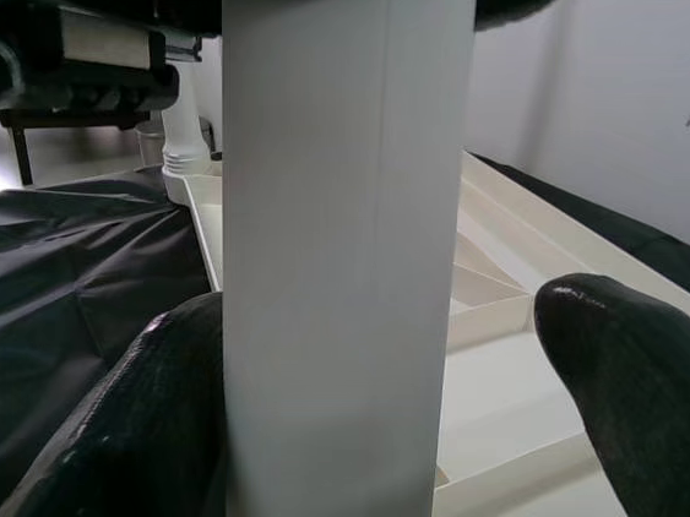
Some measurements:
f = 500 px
camera range gap the point at column 186, row 159 over the point at column 640, row 430 (centimeters):
45.7
camera range gap the point at column 494, row 264 over the point at column 354, row 387 (centimeters):
36.7
camera range gap the point at column 58, row 293 over the point at column 352, row 200 (centimeters):
31.1
the point at column 307, row 205 observed depth (centimeters):
6.4
